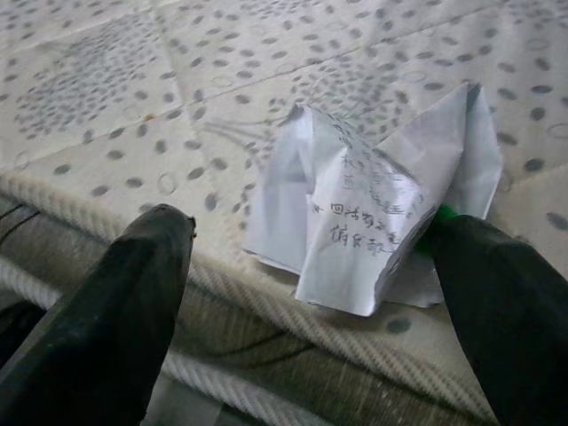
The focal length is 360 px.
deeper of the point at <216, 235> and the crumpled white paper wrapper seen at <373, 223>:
point at <216, 235>
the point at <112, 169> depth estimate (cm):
17.3
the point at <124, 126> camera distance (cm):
18.6
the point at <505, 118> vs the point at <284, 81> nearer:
point at <505, 118>
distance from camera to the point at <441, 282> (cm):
9.8
